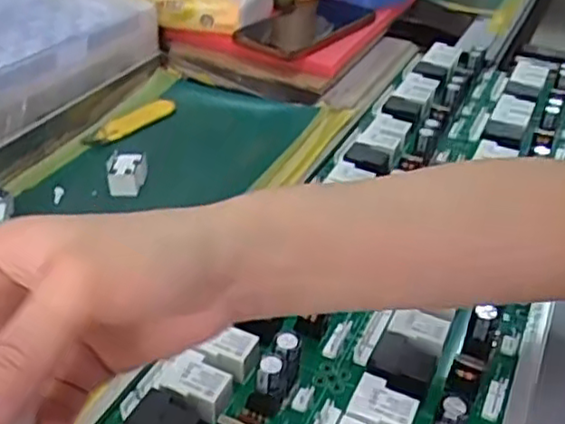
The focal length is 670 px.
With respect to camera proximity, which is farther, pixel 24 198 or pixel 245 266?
pixel 24 198

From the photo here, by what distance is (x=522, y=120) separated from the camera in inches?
23.57

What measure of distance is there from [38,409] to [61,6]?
0.480 meters

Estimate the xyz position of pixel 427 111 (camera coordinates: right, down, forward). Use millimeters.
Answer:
(134, -92, 616)

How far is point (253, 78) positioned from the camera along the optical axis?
26.49 inches

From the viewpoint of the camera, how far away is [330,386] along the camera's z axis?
1.201ft

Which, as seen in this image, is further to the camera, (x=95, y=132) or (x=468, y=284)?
(x=95, y=132)

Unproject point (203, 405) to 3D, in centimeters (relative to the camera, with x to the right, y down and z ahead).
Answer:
(-3.9, 9.6, 33.2)

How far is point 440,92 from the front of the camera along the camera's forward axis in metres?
0.630

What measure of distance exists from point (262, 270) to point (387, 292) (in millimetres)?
69

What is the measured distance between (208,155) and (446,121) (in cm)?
21.9

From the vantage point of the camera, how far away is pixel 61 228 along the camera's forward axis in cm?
22.8

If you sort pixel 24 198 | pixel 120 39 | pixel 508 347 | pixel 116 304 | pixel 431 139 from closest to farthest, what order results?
pixel 116 304 → pixel 508 347 → pixel 24 198 → pixel 431 139 → pixel 120 39

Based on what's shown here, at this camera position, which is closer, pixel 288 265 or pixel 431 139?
pixel 288 265

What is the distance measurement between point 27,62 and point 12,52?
0.076ft

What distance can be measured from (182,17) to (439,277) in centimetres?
49.5

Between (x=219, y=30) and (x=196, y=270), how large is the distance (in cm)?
50.3

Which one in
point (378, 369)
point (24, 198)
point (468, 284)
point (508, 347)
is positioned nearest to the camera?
point (468, 284)

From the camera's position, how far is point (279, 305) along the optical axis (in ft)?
0.874

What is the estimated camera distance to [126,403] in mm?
341

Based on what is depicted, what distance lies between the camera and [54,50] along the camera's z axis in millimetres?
537

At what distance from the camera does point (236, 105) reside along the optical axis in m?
0.593

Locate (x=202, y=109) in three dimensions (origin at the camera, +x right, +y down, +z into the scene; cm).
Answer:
(-7.1, -9.1, 59.4)
